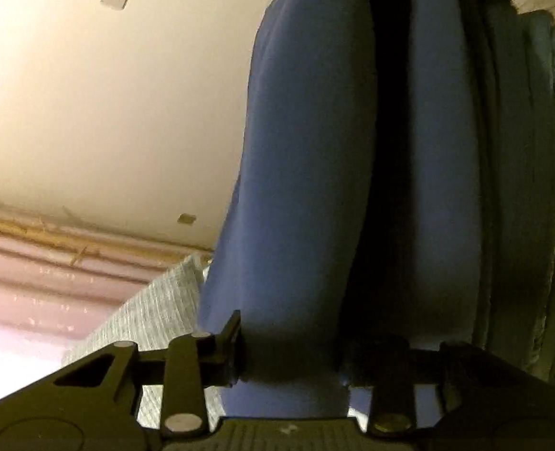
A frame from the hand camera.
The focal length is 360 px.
- camera-to-surface at column 41, row 159 distance: 1.318 m
- closest between the surface at column 115, row 32 and the surface at column 103, row 96: The surface at column 115, row 32
- the plain cream wall @ column 55, row 96 range from camera: 1.125 m
- depth reading for the surface at column 226, row 59: 1.163 m
- distance from the plain cream wall @ column 55, row 96 to the surface at column 8, row 263: 0.768 m
- measured depth of the surface at column 1, row 192: 1.376 m
